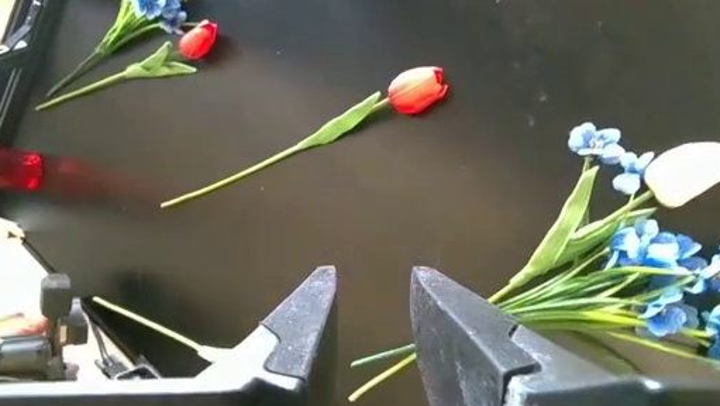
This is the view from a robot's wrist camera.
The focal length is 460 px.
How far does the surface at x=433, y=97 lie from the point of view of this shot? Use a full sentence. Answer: Seen from the camera, the surface at x=433, y=97 lies at a depth of 393 millimetres.
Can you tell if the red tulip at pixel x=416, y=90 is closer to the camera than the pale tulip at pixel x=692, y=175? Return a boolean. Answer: false
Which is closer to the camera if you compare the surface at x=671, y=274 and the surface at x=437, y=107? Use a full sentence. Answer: Between the surface at x=437, y=107 and the surface at x=671, y=274, the nearer to the camera turns out to be the surface at x=671, y=274.
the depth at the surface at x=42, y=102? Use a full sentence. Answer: Along the camera's viewing axis, the surface at x=42, y=102 is 623 millimetres out.
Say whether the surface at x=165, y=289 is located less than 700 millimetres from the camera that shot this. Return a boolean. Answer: true
